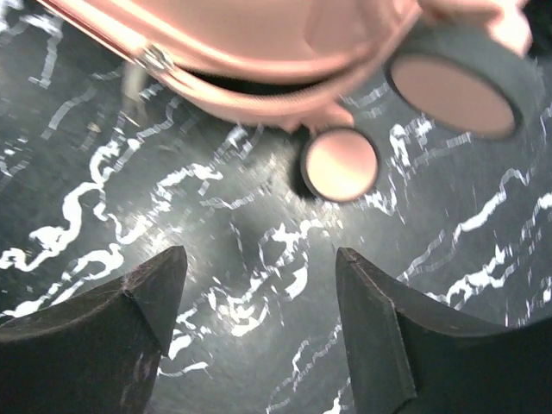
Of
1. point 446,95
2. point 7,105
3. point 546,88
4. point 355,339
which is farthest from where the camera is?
point 546,88

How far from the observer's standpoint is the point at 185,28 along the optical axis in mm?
164

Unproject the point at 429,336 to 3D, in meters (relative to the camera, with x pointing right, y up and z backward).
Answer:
(0.025, -0.021, -0.061)

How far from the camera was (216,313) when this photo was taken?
30.0cm

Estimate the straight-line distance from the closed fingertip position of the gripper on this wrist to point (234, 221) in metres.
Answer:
0.152

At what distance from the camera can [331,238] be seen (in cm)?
30.5

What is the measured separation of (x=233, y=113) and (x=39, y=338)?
158 mm

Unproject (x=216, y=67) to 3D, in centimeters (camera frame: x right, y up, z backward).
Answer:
(-2.8, 6.5, -17.5)

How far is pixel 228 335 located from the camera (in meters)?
0.301

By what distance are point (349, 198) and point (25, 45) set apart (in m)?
0.269

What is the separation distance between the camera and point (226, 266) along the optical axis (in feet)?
0.981

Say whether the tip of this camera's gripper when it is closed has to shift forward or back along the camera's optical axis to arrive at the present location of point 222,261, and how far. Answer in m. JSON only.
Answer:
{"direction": "forward", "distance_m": 0.150}

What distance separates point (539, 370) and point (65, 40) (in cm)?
34.1

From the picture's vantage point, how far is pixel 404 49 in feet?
0.410

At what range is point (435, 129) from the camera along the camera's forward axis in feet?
1.009

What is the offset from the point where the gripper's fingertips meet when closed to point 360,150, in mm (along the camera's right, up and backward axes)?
(64, 57, -102)

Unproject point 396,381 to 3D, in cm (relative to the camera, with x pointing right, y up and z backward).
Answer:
(2.5, -3.7, -7.7)

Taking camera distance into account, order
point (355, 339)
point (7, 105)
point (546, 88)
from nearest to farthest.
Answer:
point (355, 339)
point (7, 105)
point (546, 88)

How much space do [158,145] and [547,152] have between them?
12.75 inches

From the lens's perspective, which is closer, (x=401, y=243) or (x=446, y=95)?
(x=446, y=95)

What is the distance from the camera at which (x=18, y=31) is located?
0.281 m

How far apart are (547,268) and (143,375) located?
347mm

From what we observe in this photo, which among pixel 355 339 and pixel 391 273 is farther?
pixel 391 273

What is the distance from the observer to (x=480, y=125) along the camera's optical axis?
0.140 meters

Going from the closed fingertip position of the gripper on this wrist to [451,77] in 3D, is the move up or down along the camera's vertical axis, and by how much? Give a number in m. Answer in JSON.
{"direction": "up", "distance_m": 0.062}

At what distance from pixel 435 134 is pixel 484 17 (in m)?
0.207
